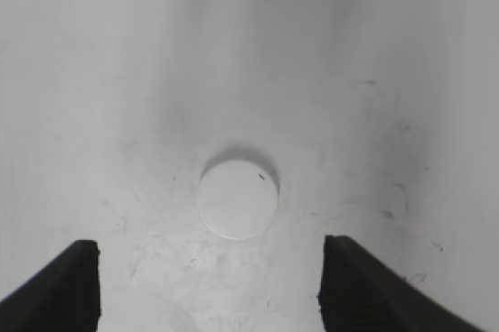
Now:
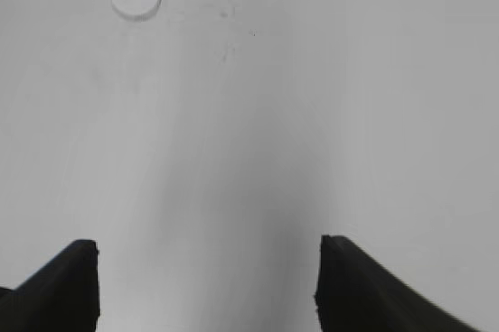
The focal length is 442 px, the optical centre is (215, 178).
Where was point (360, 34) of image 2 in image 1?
out of view
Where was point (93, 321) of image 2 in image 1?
on the gripper
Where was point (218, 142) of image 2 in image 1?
out of view
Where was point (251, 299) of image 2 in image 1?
out of view
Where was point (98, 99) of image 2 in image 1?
out of view
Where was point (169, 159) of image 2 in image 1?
out of view
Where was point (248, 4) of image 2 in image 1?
[431, 204]
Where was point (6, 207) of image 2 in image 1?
out of view
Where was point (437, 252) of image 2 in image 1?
out of view
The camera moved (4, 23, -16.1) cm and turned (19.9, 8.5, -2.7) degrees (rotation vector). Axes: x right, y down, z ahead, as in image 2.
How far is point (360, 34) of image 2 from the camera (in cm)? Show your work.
Match in image 1: out of view, so can't triangulate
Depth by eye ≈ 36.4 cm
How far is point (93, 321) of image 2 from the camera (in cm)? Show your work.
Match in image 1: it moves with the camera, so can't triangulate
Depth by eye ≈ 11.4 cm
